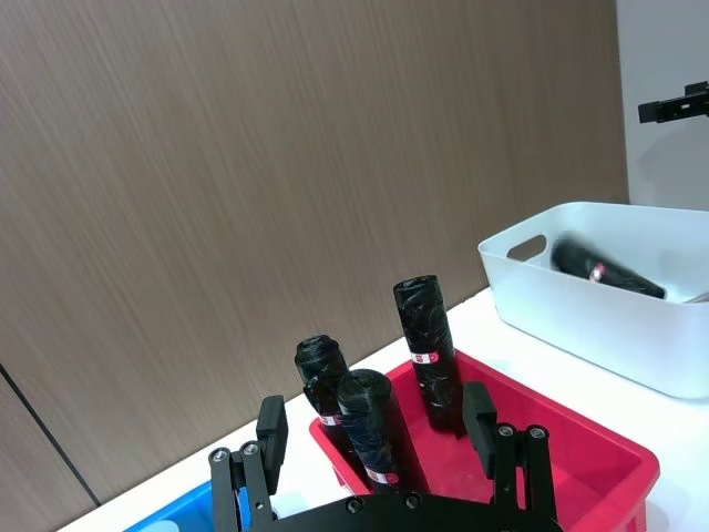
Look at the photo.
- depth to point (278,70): 517 mm
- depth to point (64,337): 468 mm
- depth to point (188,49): 472 mm
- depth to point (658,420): 396 mm
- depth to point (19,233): 435 mm
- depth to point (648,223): 556 mm
